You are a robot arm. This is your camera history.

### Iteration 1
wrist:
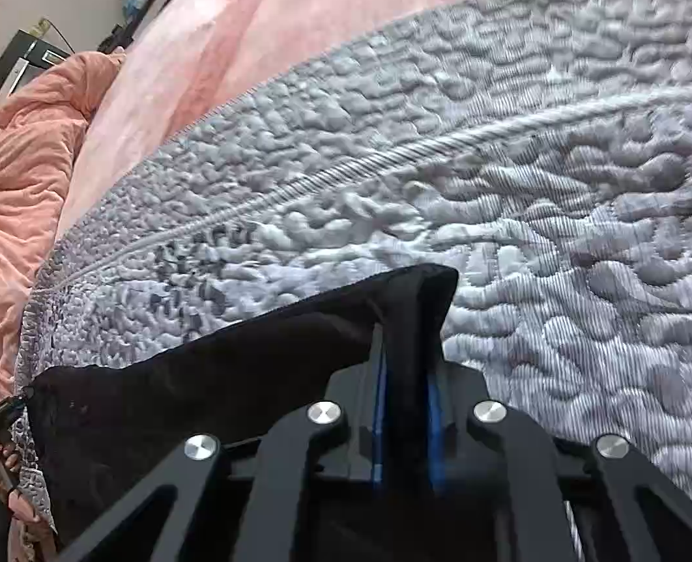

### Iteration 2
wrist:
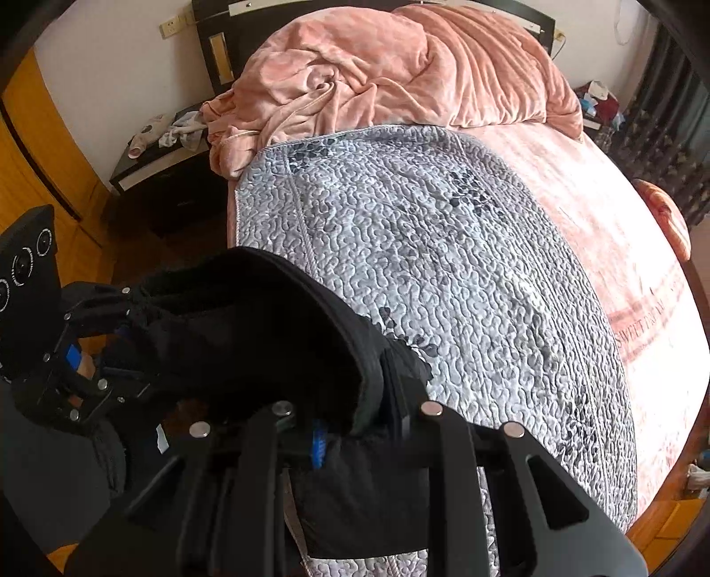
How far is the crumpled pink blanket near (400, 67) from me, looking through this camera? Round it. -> Roughly 55 cm
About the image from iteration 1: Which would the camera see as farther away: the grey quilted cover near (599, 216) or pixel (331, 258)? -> Pixel (331, 258)
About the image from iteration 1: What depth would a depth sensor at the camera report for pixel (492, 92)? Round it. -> Roughly 22 cm
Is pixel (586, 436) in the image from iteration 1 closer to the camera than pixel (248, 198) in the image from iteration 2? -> Yes
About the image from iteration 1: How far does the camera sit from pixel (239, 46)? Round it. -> Roughly 49 cm
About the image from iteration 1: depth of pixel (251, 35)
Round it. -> Roughly 47 cm
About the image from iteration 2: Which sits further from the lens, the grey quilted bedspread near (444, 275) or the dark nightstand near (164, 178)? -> The dark nightstand
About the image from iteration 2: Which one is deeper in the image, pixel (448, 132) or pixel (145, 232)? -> Pixel (145, 232)
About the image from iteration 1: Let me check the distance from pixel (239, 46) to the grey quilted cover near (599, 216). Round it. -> Roughly 52 cm
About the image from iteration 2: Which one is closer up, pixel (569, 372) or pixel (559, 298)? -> Pixel (569, 372)
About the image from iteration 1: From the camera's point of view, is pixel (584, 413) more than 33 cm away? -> No
